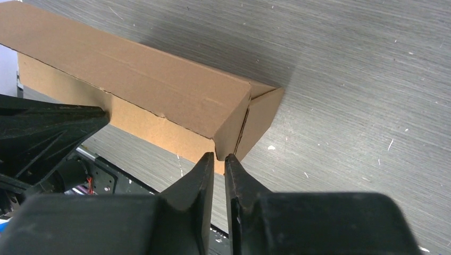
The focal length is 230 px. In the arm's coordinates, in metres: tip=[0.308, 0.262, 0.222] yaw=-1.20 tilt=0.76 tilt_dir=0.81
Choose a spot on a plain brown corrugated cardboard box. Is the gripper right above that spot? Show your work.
Plain brown corrugated cardboard box: at (198, 110)
Where the gripper would land: (236, 144)
Offset right in the image ≈ -0.007 m
Offset up in the image ≈ 0.032 m
Image right, in the arm's axes = (cos(yaw), sin(yaw)) = (cos(-1.20), sin(-1.20)) = (0.362, -0.932)
Image up, in the arm's axes = (-sin(yaw), cos(yaw)) = (0.932, 0.362)
Move = offset right · image right + offset up · image up = -0.007 · (0.362, -0.932) + 0.032 · (0.932, 0.362) = (0.027, 0.018) m
New position = tip + move = (0.308, 0.262) + (0.027, 0.018) = (0.335, 0.280) m
Distance to move = √(0.027² + 0.018²) = 0.032 m
Lined up (within 0.02 m)? 0.032 ≥ 0.02, so no
